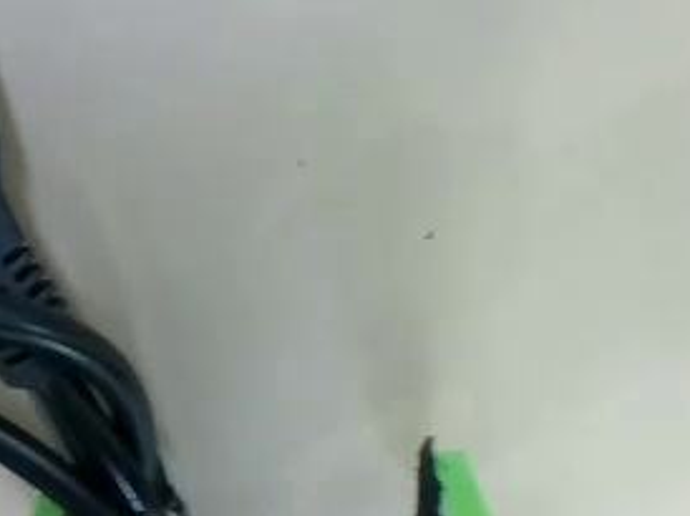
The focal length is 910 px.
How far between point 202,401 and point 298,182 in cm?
4.1

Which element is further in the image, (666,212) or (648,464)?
(648,464)

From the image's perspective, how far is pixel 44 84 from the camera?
0.129 meters

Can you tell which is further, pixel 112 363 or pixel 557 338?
pixel 557 338

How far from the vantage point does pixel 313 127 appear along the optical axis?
5.61 inches

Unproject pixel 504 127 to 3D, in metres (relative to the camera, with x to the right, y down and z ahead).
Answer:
(0.027, -0.022, 0.151)

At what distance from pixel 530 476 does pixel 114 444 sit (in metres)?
0.086

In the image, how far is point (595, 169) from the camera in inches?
6.22

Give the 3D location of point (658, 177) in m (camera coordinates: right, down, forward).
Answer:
(0.058, -0.015, 0.162)

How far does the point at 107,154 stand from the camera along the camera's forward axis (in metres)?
0.136

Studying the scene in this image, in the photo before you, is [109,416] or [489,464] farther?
[489,464]

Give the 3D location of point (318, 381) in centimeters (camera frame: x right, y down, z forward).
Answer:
(-0.4, 2.1, 15.8)

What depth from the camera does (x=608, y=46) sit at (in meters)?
0.151

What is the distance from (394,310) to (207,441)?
40 mm

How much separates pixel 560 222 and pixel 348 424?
0.171ft

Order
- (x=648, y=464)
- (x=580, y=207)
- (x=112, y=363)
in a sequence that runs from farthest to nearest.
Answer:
(x=648, y=464)
(x=580, y=207)
(x=112, y=363)

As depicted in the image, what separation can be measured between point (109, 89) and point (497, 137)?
0.064 metres

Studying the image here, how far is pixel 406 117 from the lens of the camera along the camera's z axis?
14.6 cm

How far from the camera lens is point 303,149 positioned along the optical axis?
0.143 meters

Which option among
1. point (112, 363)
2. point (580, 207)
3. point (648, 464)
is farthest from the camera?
point (648, 464)

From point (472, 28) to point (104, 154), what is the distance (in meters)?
0.061

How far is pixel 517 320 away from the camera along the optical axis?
0.539 ft

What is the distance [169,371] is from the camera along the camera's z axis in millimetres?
150
